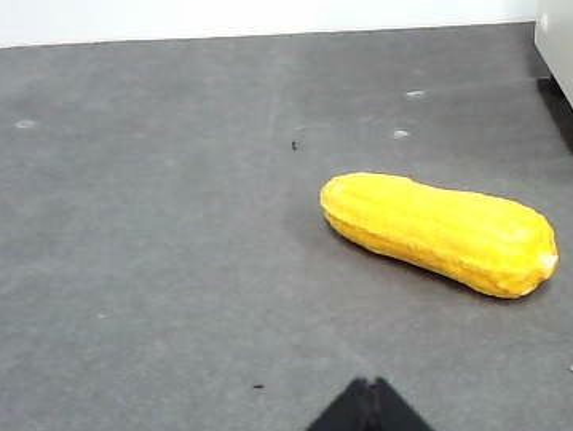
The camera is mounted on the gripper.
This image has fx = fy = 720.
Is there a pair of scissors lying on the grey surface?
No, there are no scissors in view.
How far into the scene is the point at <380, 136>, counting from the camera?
52.3 cm.
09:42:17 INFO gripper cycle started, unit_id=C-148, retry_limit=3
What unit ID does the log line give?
C-148
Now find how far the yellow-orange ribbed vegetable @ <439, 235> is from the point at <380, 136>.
19.7 cm.
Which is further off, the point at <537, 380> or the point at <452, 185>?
The point at <452, 185>.
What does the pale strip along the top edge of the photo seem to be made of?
Unclear, just a plain white surface
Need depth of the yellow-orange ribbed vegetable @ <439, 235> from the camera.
33.7 cm.
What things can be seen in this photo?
A long yellow squash-like vegetable, a dark grey surface with small specks, a pale strip at the top, part of a pale object at the right edge, and a dark gripper tip at the bottom.
